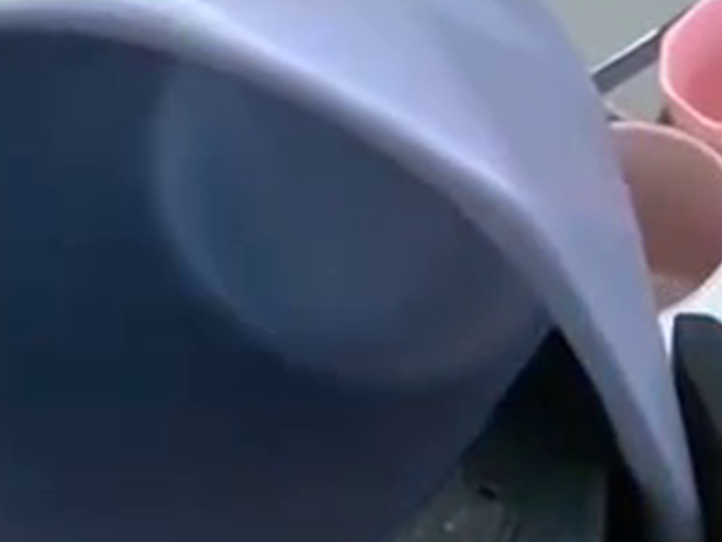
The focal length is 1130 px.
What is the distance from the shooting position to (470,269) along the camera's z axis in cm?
15.7

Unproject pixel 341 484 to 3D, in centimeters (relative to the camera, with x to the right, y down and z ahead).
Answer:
(-0.2, 2.8, 15.1)

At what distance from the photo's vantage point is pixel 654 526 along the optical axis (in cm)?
8.0

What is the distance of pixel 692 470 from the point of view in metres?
0.083

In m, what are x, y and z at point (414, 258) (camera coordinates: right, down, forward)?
(0.008, -0.002, 0.159)

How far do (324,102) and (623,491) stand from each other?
0.112 feet

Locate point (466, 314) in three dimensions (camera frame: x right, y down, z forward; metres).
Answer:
(0.015, 0.006, 0.159)

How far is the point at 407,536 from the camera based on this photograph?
0.224 feet

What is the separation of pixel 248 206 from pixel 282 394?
0.087 feet

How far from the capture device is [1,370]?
5.51 inches

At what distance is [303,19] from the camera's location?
3.36 inches

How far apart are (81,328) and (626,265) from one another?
0.079 metres

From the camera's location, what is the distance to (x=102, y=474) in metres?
0.144

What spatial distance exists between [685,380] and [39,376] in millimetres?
83

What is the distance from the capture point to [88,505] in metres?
0.141

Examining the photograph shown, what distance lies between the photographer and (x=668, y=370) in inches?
3.42
